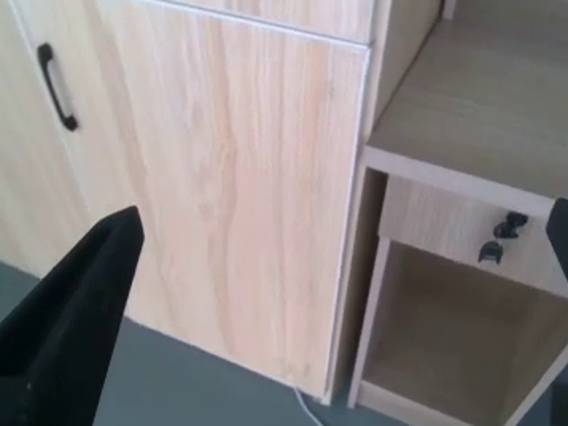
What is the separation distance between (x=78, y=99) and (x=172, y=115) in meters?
0.150

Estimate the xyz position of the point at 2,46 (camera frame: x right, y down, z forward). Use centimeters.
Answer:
(-36.6, -21.5, 71.0)

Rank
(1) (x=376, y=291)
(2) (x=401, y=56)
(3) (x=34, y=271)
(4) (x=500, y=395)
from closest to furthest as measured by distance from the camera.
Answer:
(2) (x=401, y=56)
(1) (x=376, y=291)
(4) (x=500, y=395)
(3) (x=34, y=271)

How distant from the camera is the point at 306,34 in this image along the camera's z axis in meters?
0.513

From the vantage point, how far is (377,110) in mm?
561

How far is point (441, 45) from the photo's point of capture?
68.7 centimetres

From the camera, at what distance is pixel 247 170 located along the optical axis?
0.674 metres

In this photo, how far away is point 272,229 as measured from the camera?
732 millimetres

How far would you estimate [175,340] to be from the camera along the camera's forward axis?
1178 millimetres

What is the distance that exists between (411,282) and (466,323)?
13.6cm

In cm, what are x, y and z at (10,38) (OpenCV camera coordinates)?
(-34.7, -22.0, 69.3)

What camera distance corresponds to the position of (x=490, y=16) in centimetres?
73.4

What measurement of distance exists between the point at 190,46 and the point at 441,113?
0.284 meters

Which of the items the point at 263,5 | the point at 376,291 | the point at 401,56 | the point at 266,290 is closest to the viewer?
the point at 263,5

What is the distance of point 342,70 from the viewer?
52.1 centimetres

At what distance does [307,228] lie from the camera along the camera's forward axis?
69.9 centimetres

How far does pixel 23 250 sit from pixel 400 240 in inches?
34.31

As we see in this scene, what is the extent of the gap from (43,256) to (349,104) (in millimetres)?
837

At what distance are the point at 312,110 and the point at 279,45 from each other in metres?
0.076

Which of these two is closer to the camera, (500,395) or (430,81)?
(430,81)

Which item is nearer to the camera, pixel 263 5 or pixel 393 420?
pixel 263 5

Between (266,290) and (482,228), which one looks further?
(266,290)

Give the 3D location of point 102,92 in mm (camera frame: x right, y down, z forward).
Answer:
(-229, -150, 684)
